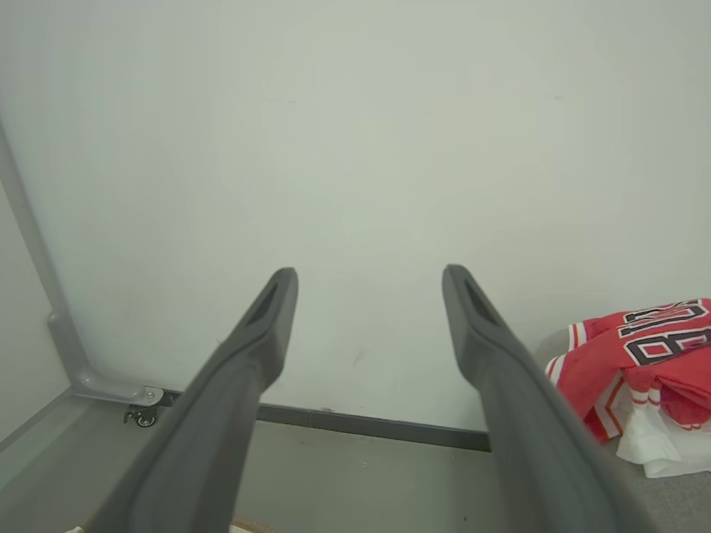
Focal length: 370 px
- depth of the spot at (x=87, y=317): 72.6 cm
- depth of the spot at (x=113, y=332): 73.0 cm
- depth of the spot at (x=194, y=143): 52.9 cm
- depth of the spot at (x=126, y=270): 65.7 cm
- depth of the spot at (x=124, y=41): 48.5 cm
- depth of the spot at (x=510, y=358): 7.6 cm
